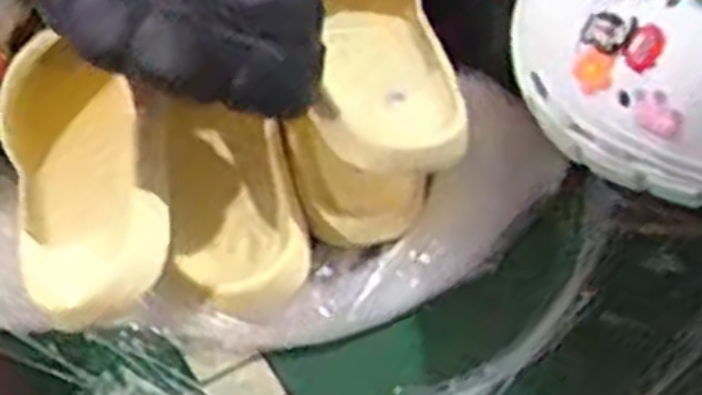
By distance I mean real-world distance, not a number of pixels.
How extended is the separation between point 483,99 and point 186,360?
23.5cm

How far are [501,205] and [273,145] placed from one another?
14.3 centimetres

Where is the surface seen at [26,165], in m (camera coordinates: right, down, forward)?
(-0.186, -0.018, 0.590)

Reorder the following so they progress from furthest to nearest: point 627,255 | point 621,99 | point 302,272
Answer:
point 627,255 → point 302,272 → point 621,99

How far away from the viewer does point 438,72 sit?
1.913 ft

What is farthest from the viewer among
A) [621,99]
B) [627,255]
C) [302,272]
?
[627,255]

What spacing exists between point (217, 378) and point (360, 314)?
0.089m

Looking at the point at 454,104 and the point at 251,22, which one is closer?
the point at 251,22

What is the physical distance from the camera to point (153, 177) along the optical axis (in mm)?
555

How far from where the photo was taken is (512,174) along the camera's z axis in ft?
2.016

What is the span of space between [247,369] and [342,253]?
0.088 meters

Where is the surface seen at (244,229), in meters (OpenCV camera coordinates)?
(-0.062, 0.019, 0.590)

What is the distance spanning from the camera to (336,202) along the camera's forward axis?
61.0 centimetres

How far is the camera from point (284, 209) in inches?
23.28

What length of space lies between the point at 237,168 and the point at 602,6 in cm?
23.9

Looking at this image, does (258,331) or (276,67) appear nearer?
(276,67)

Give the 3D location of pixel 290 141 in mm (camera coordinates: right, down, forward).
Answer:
(-36, -34, 619)

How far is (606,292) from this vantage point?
2.029 ft

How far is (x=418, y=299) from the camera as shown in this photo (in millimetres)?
596

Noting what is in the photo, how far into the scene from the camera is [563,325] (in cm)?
59.9

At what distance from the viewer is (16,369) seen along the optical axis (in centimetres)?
55.9

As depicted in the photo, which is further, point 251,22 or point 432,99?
point 432,99
